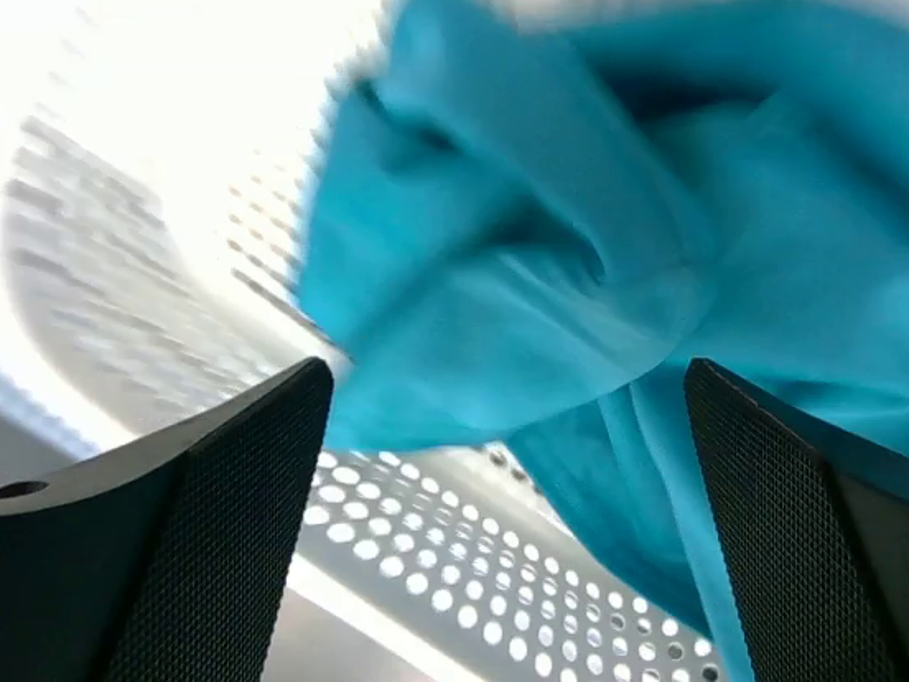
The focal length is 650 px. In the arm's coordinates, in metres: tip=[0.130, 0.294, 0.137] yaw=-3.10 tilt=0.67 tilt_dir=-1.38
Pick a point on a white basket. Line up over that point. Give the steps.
White basket: pixel (150, 178)
Going straight down, the gripper lands at: (532, 304)
Offset right in the picture ≈ -0.167 m
Offset up in the picture ≈ 0.037 m
Picture right, in the arm's axes = (cos(yaw), sin(yaw)) = (cos(-3.10), sin(-3.10)) = (-0.999, -0.042)
Picture up, in the arm's axes = (-sin(yaw), cos(yaw)) = (0.042, -0.999)
Move = offset right * picture right + offset up * picture up = -0.167 * (-0.999, -0.042) + 0.037 * (0.042, -0.999) = (0.168, -0.030) m
Goal = tip + move = (0.130, 0.294) + (0.168, -0.030) = (0.298, 0.264) m
Length of the move = sqrt(0.168^2 + (-0.030)^2) = 0.171 m
Lined up already (within 0.02 m)? 0.171 >= 0.02, so no
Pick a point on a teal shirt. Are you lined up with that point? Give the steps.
Teal shirt: pixel (773, 186)
Going straight down, the gripper lands at: (532, 304)
Offset right in the picture ≈ 0.070 m
Offset up in the picture ≈ 0.038 m
Picture right, in the arm's axes = (cos(yaw), sin(yaw)) = (cos(-3.10), sin(-3.10)) = (-0.999, -0.042)
Picture up, in the arm's axes = (-sin(yaw), cos(yaw)) = (0.042, -0.999)
Move = offset right * picture right + offset up * picture up = 0.070 * (-0.999, -0.042) + 0.038 * (0.042, -0.999) = (-0.068, -0.041) m
Goal = tip + move = (0.130, 0.294) + (-0.068, -0.041) = (0.062, 0.253) m
Length of the move = sqrt((-0.068)^2 + (-0.041)^2) = 0.079 m
Lined up (within 0.02 m)? 0.079 >= 0.02, so no
